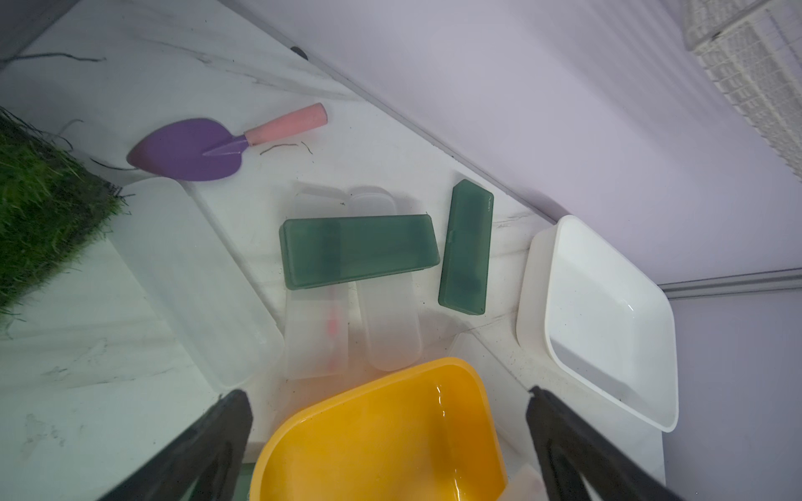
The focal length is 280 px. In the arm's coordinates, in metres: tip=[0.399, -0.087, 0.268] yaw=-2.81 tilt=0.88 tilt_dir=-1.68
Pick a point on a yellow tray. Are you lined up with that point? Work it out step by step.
Yellow tray: pixel (399, 439)
Where the gripper would land if lowered vertically: (293, 362)
Gap right in the image ≈ 0.129 m
Gap up in the image ≈ -0.085 m
Image right, in the arm's axes = (cos(yaw), sin(yaw)) = (cos(-2.81), sin(-2.81)) = (-0.946, -0.326)
Image up, in the arm's axes = (-sin(yaw), cos(yaw)) = (0.326, -0.946)
Move = gap right × image right + gap up × image up = 0.129 × (-0.946, -0.326) + (-0.085) × (0.326, -0.946) = (-0.150, 0.038) m
Goal = tip + move = (0.399, -0.087) + (-0.150, 0.038) = (0.249, -0.049) m
Distance to move = √((-0.150)² + 0.038²) = 0.155 m
Lined up (within 0.02 m)? 0.155 ≥ 0.02, so no
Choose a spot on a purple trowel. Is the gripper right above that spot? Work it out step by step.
Purple trowel: pixel (190, 150)
Where the gripper would land if lowered vertically: (293, 362)
Gap right in the image ≈ -0.128 m
Gap up in the image ≈ 0.209 m
Image right, in the arm's axes = (cos(yaw), sin(yaw)) = (cos(-2.81), sin(-2.81)) = (-0.946, -0.326)
Image up, in the arm's axes = (-sin(yaw), cos(yaw)) = (0.326, -0.946)
Move = gap right × image right + gap up × image up = -0.128 × (-0.946, -0.326) + 0.209 × (0.326, -0.946) = (0.189, -0.156) m
Goal = tip + move = (0.399, -0.087) + (0.189, -0.156) = (0.588, -0.243) m
Distance to move = √(0.189² + (-0.156)²) = 0.245 m
Lined up (within 0.02 m)? 0.245 ≥ 0.02, so no
